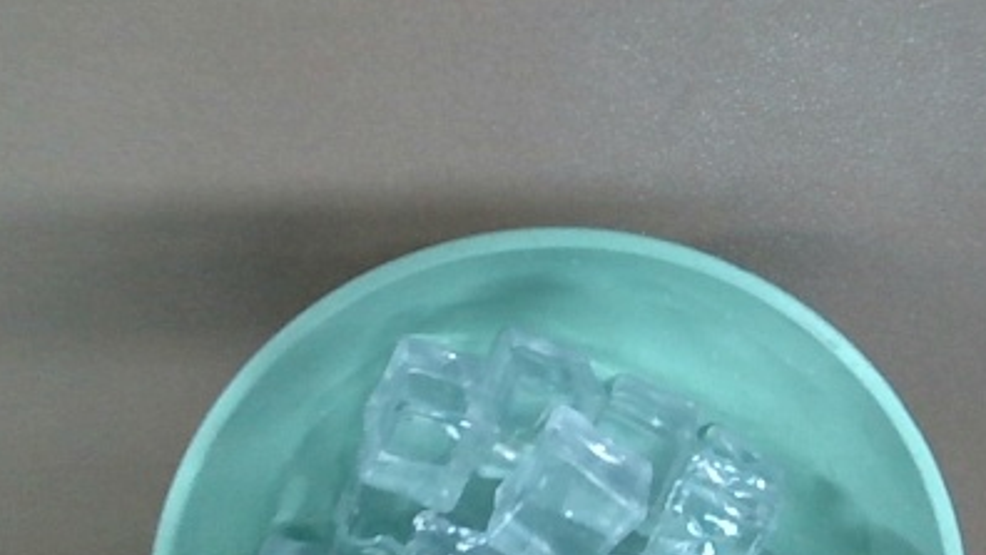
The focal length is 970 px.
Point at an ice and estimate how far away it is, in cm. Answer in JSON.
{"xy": [573, 496], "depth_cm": 17.3}
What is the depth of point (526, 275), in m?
0.163
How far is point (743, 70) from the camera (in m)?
0.196
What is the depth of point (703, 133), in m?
0.197
